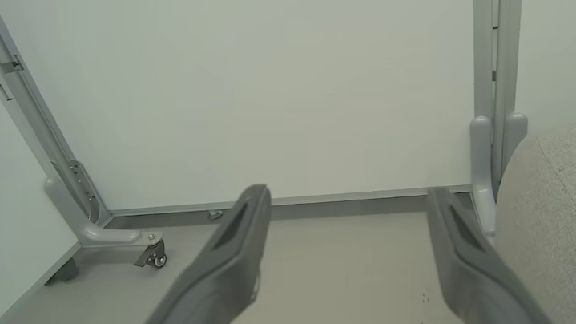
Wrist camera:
In this image, the depth of the spot at pixel (198, 175) is roughly 977 millimetres.
Seen from the camera, the spot at pixel (263, 8) lies at a depth of 747 millimetres.
For the spot at pixel (392, 79) versus the spot at pixel (39, 188), the deeper object is the spot at pixel (39, 188).
By my estimate, the spot at pixel (562, 234) is 337 millimetres from the camera.
In camera coordinates, the spot at pixel (529, 259) has a depth of 382 millimetres.
The image puts the spot at pixel (277, 308) at a depth of 760 millimetres.
